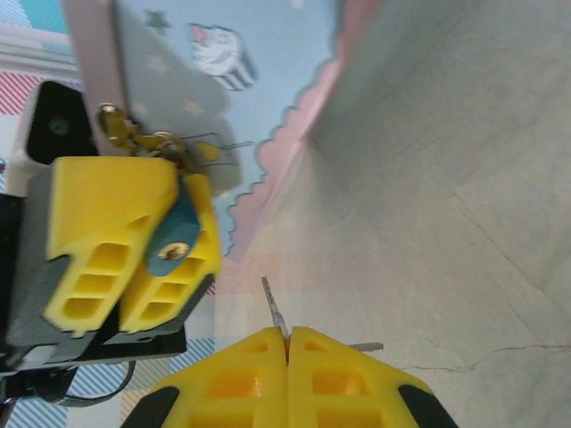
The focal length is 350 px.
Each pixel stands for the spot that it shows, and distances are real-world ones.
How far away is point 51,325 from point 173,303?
0.039 metres

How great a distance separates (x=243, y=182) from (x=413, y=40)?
0.100 m

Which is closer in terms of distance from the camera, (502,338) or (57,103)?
(502,338)

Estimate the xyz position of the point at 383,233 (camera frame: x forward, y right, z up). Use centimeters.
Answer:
(16.7, 4.9, -0.9)

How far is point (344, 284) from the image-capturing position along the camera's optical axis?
20.0 cm

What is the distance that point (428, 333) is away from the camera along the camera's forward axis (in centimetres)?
13.5

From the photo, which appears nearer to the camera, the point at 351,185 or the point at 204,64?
the point at 204,64

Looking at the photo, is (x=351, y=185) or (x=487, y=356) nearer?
(x=487, y=356)

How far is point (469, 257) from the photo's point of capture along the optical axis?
0.391ft

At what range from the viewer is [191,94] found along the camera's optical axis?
0.321 ft

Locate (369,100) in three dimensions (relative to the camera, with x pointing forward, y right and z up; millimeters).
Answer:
(183, 46, 60)

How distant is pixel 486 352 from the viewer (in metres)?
0.111

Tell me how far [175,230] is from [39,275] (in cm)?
3.8

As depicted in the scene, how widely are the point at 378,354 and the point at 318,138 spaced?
0.144 meters

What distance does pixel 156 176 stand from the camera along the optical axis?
105 mm

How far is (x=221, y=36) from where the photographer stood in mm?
81

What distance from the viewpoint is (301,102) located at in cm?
8.8
